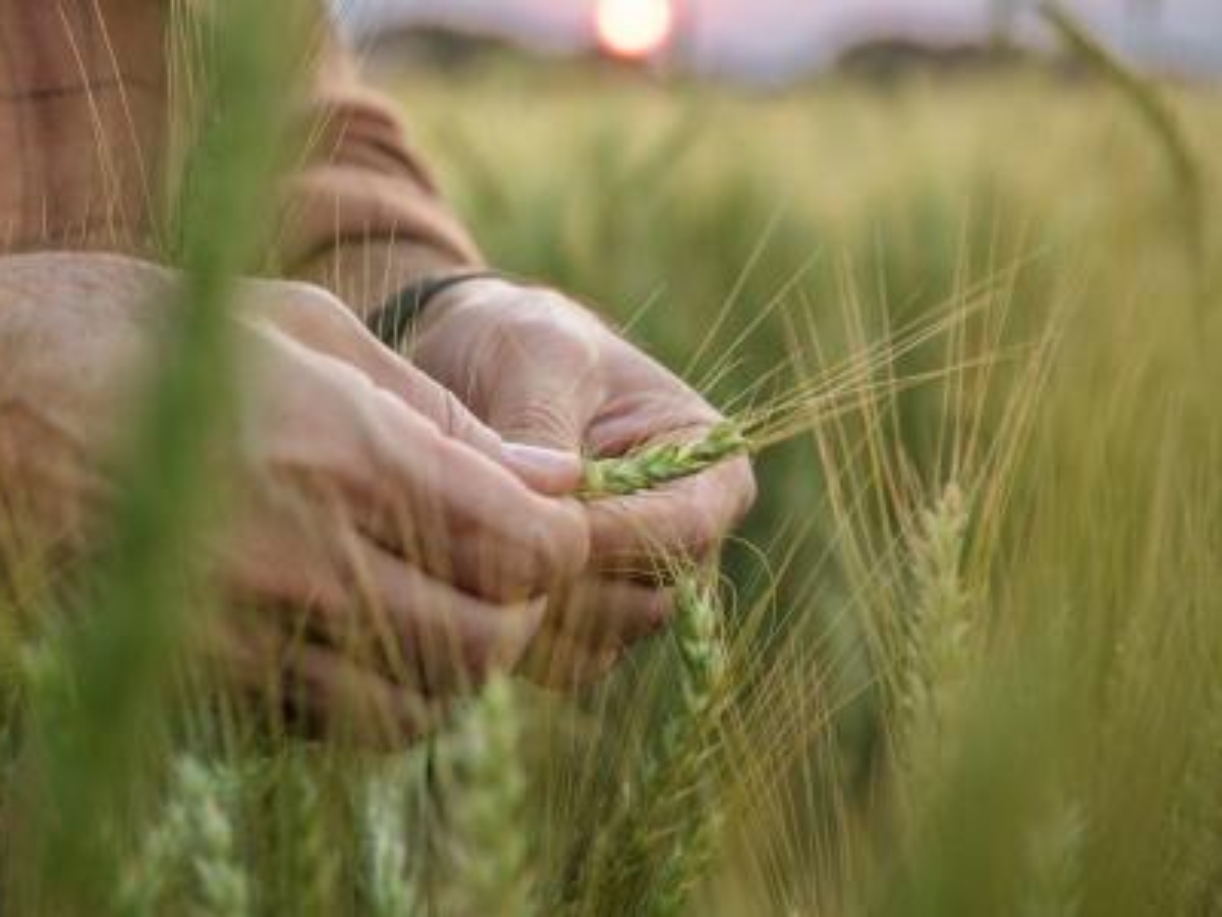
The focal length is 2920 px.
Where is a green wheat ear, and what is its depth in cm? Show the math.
Position in the image: (664, 463)
Opposite edges: (581, 487), (750, 438)
Size in the image = sqrt((750 - 581)**2 + (487 - 438)**2) = 176 px
Actual size ~ 4.5 cm
Depth = focal length * actual size / size in the image = 2920 * 4.5 / 176 = 74.7 cm
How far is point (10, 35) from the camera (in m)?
1.004
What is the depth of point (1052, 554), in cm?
74.2
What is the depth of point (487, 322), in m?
0.966
